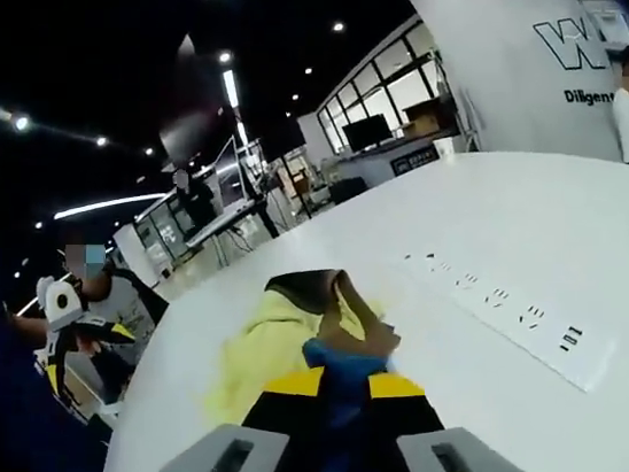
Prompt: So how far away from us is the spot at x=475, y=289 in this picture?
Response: 8 in

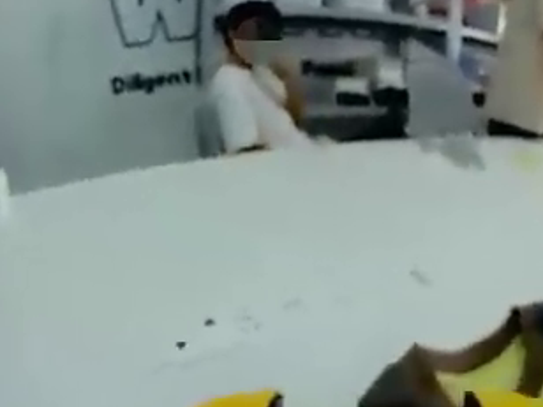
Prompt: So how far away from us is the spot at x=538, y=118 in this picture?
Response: 42 in

